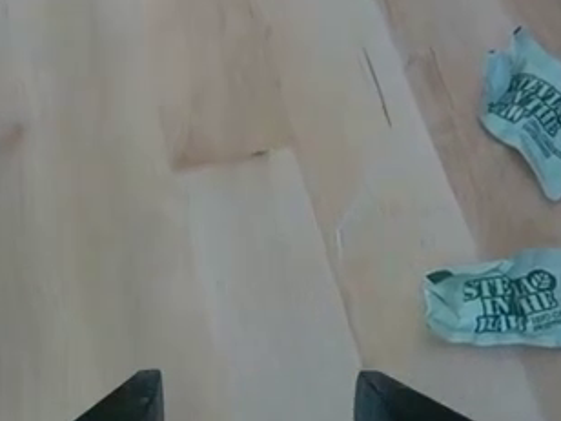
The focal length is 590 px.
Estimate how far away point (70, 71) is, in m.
0.22
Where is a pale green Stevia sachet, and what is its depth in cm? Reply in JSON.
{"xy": [523, 299], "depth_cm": 17.7}
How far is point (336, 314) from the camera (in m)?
0.19
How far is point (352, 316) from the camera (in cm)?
18.5
